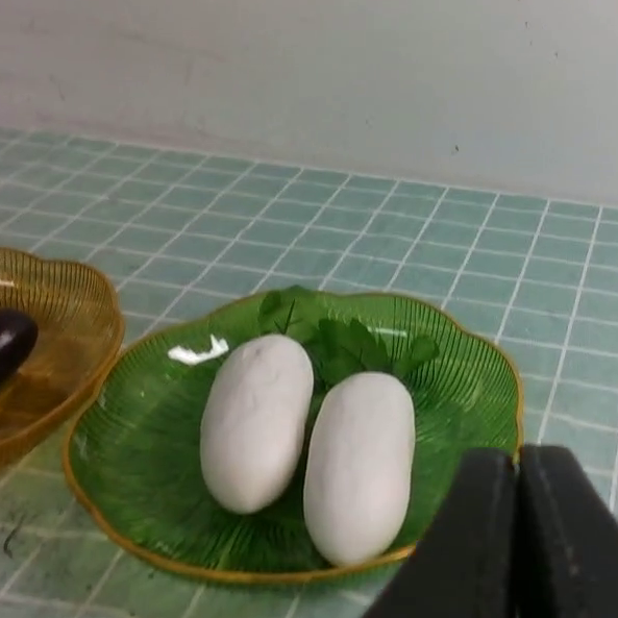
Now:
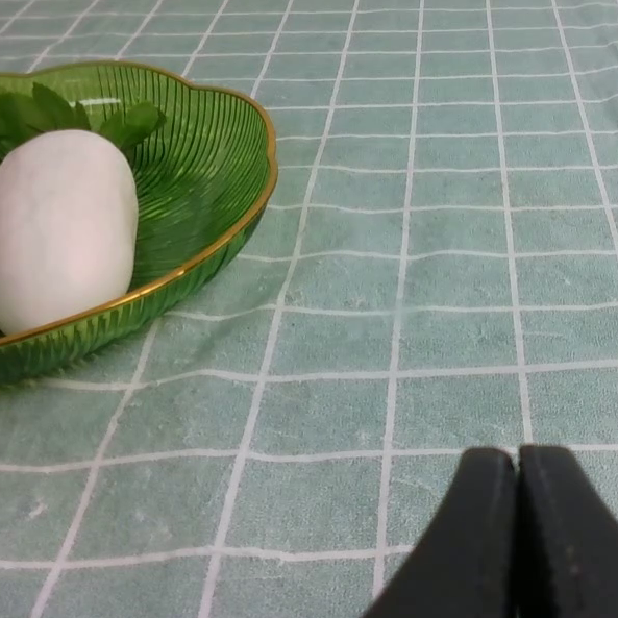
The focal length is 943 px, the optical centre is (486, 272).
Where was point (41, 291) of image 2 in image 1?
[349, 528]
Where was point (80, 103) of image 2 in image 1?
[379, 331]
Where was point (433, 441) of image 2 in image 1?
out of view
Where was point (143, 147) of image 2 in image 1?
[418, 372]
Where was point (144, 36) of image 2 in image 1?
[422, 244]
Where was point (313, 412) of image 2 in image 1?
out of view
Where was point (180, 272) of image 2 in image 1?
hidden
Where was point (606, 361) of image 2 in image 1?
out of view
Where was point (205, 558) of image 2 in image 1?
out of view
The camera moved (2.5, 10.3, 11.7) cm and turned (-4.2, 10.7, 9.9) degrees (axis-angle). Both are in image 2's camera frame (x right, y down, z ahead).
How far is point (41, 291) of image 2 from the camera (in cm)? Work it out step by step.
Match in image 1: (349, 528)
Lens distortion: small
Corrected for the turn = (349, 528) rotated by (4.2, -10.7, -9.9) degrees = (209, 500)
Shift in y = 500 − 291 = 209 px
Pixels from centre = 500 − 272 = 228 px
Depth = (focal length × move down − pixels from centre × move ahead) ÷ shift = (943 × 10.3 − 228 × 11.7) ÷ 209 = (9712.9 − 2667.6) ÷ 209 = 7045.3 ÷ 209 = 33.7 cm
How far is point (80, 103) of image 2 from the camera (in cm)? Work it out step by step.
Match in image 1: (379, 331)
Lens distortion: small
Corrected for the turn = (379, 331) rotated by (4.2, -10.7, -9.9) degrees = (202, 297)
Shift in y = 297 − 103 = 194 px
Pixels from centre = 297 − 272 = 25 px
Depth = (focal length × move down − pixels from centre × move ahead) ÷ shift = (943 × 10.3 − 25 × 11.7) ÷ 194 = (9712.9 − 292.5) ÷ 194 = 9420.4 ÷ 194 = 48.6 cm
